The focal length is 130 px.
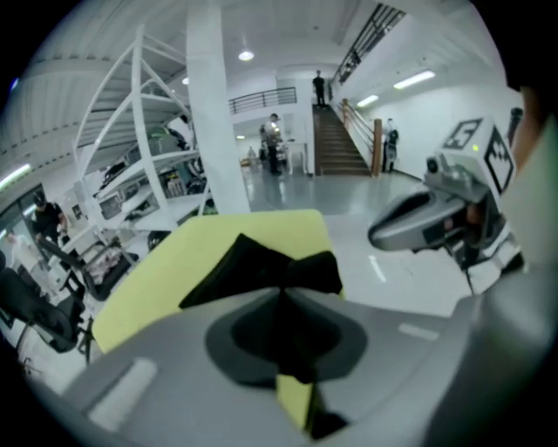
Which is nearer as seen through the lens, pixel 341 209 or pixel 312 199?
pixel 341 209

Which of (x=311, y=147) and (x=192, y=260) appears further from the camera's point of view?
(x=311, y=147)

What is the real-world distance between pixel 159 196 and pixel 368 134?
3940mm

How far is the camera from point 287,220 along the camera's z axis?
472 millimetres

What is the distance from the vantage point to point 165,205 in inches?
25.33

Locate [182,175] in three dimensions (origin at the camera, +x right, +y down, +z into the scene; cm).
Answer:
(-252.9, -125.1, 282.4)

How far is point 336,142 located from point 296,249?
398.5 centimetres

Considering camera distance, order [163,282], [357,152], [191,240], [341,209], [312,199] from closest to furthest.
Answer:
[163,282] < [191,240] < [341,209] < [312,199] < [357,152]

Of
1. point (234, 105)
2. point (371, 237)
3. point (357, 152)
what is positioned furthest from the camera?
point (234, 105)

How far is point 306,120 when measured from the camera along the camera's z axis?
87.82 inches

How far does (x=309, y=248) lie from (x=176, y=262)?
403 millimetres

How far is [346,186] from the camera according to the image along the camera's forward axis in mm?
2065

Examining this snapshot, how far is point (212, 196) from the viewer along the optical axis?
45.41 inches

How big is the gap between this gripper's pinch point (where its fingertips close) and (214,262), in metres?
0.30

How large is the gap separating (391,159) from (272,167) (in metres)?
3.25

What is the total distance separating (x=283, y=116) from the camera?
4.78 meters

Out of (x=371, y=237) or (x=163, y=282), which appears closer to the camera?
(x=371, y=237)

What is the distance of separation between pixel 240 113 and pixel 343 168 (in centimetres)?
549.8

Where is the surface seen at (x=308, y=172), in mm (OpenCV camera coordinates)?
(640, -1210, 2910)

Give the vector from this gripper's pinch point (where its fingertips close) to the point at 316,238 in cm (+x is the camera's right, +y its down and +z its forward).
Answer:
(9.8, -1.1, 26.6)

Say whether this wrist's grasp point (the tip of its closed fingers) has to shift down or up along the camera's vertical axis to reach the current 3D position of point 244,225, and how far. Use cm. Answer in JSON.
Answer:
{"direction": "up", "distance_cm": 4.8}

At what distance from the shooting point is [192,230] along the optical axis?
1.588 feet

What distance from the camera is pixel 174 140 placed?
2.461ft

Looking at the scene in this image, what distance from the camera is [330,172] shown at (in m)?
2.70

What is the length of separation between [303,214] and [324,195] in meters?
1.50

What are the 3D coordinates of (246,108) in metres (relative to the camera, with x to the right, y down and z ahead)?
(-1.563, -5.264, 4.743)

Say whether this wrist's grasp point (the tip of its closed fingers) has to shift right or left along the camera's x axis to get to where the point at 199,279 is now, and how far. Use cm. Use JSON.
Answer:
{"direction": "left", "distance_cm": 21.3}
